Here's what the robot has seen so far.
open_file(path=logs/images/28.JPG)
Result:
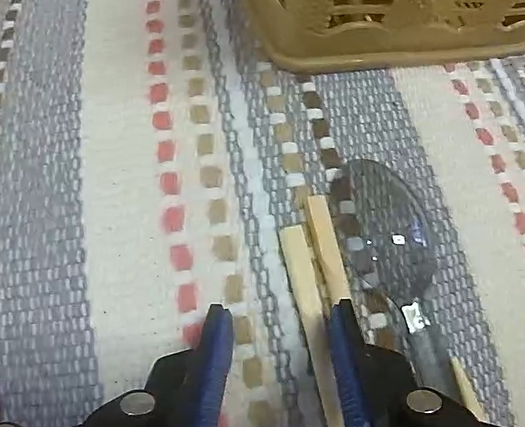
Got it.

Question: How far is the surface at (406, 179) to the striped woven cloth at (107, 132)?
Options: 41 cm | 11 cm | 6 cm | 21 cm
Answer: 11 cm

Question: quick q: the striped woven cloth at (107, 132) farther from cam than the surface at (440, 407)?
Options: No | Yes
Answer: Yes

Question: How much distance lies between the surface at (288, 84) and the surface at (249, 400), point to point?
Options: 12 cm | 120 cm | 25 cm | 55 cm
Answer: 12 cm

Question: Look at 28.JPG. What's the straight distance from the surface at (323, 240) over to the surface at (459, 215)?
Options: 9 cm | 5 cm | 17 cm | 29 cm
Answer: 5 cm

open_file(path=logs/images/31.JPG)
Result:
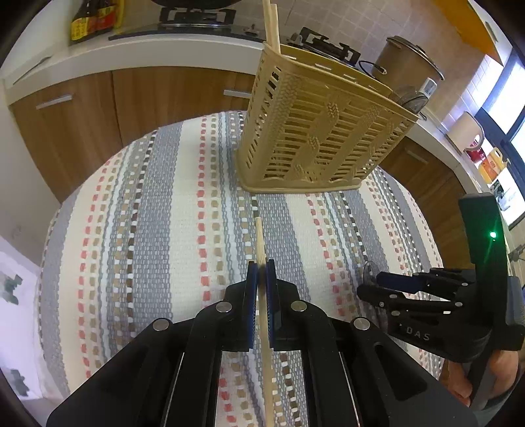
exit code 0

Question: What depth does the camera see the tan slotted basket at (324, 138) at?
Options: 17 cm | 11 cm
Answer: 17 cm

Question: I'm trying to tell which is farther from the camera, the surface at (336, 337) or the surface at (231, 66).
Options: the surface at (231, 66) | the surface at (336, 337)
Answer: the surface at (231, 66)

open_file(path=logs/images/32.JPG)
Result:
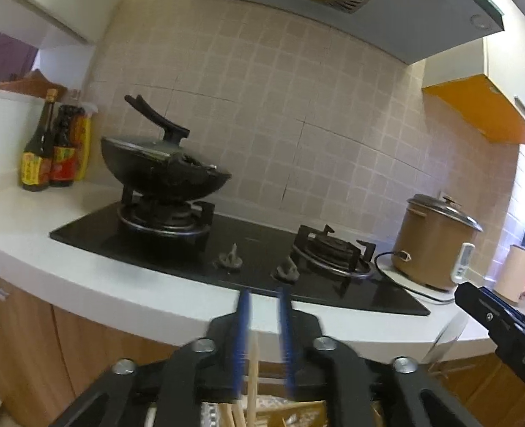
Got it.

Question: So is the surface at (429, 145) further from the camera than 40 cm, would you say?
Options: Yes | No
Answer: Yes

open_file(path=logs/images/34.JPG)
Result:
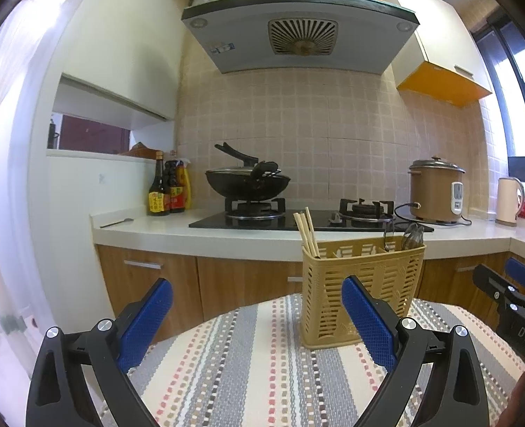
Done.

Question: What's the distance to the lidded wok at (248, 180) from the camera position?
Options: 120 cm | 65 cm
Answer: 65 cm

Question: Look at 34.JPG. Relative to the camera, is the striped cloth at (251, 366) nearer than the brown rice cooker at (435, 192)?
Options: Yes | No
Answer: Yes

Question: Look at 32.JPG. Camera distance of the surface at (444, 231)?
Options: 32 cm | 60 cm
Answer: 60 cm

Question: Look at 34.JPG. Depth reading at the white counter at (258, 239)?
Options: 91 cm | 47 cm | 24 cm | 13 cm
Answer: 47 cm

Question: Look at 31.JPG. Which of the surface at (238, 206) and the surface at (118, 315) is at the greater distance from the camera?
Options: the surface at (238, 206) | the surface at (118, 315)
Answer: the surface at (238, 206)

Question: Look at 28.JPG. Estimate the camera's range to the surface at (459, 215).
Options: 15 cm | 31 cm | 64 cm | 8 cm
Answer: 15 cm

